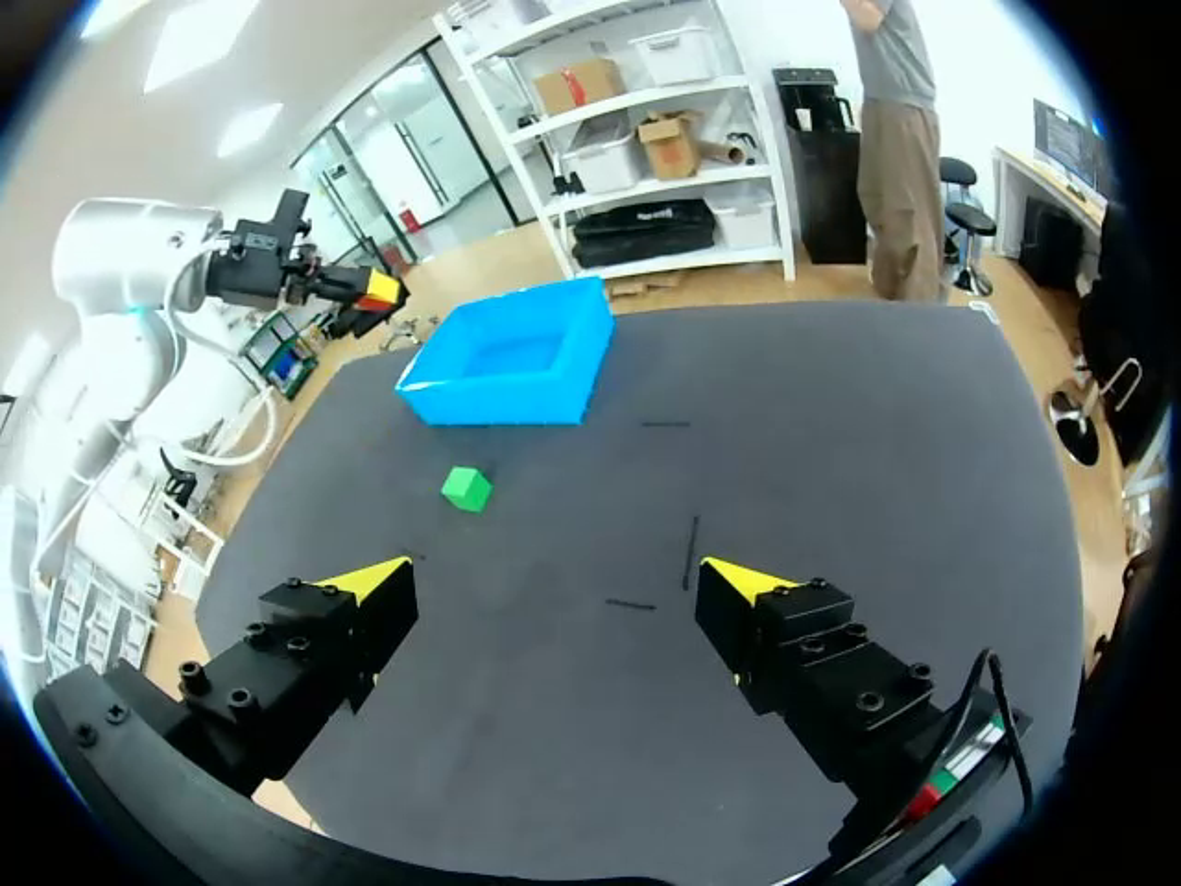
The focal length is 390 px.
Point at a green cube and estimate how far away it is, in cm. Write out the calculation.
Pixel: (465, 488)
Opposite edges: (447, 478), (487, 498)
Apparent span = √((487 − 447)² + (498 − 478)²) = 45 px
Actual span ≈ 4.3 cm
Distance = focal length × actual span ÷ apparent span = 390 × 4.3 ÷ 45 = 37.3 cm
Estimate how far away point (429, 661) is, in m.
0.271
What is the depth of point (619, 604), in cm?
25.5
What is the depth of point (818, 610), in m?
0.063
